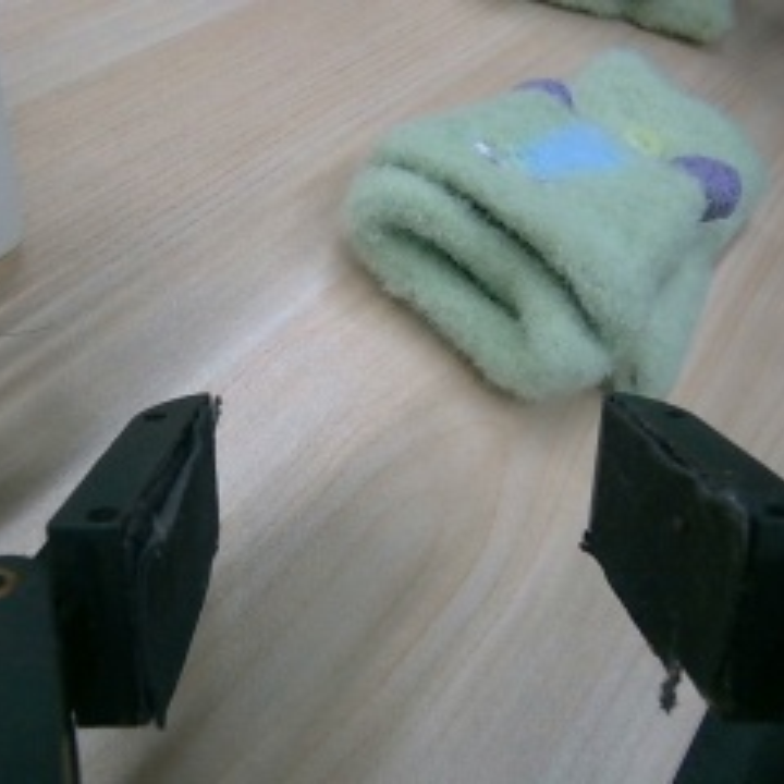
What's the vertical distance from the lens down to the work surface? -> 12.4 cm.
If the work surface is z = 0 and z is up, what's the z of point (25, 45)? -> 0.0 cm.
